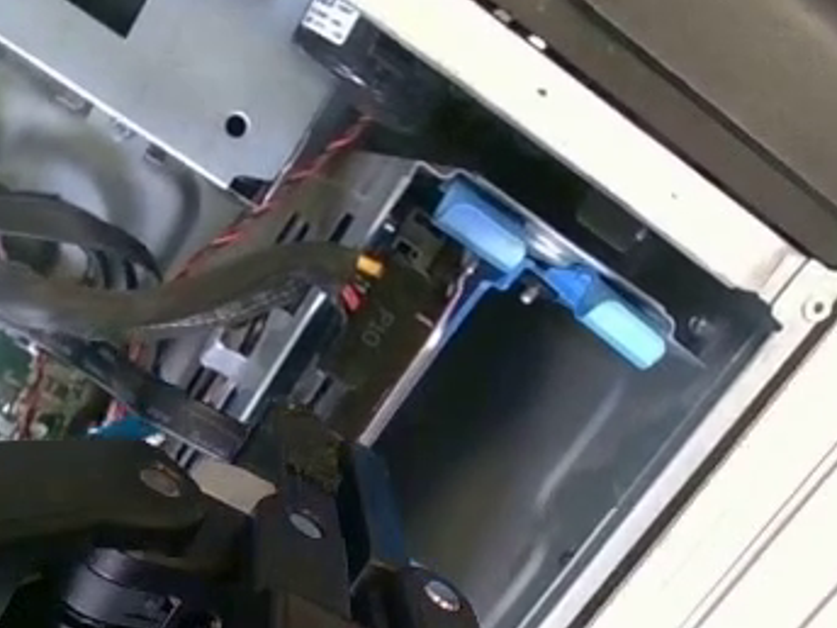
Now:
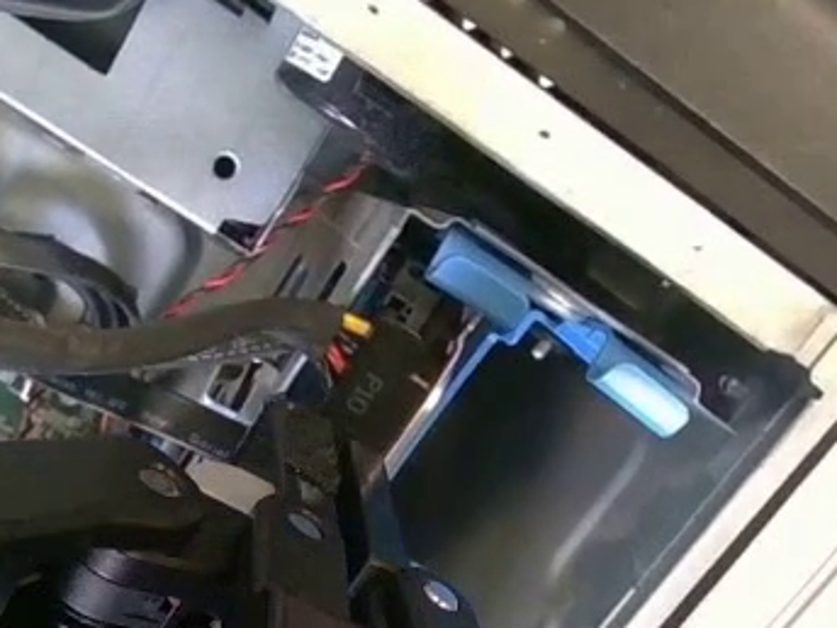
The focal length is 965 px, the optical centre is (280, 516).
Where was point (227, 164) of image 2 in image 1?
[238, 123]
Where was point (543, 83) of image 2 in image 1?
[539, 45]
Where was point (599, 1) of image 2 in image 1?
out of view
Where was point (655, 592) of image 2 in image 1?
[634, 509]
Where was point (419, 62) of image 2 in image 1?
[432, 25]
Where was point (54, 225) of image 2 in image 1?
[58, 183]
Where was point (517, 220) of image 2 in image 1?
[512, 171]
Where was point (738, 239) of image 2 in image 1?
[709, 187]
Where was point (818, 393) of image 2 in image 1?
[778, 326]
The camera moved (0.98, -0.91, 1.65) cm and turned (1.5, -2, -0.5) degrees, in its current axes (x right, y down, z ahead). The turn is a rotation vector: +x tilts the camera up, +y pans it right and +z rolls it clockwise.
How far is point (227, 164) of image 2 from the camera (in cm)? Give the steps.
In image 1: (238, 123)
Lens distortion: small
Without the rotation = (238, 123) rotated by (-1.5, 2, 0.5) degrees = (275, 152)
Shift in x = 275 - 227 = 48 px
Pixels from centre = 275 - 280 = -5 px
Depth = (focal length * move right - pixels from centre * move ahead) / shift = (965 * 0.98 - (-5) * 1.65) / 48 = (945.7 - (-8.25)) / 48 = 953.95 / 48 = 19.9 cm
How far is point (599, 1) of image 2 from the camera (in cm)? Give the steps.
In image 1: out of view, so can't triangulate
Depth ≈ 12.3 cm
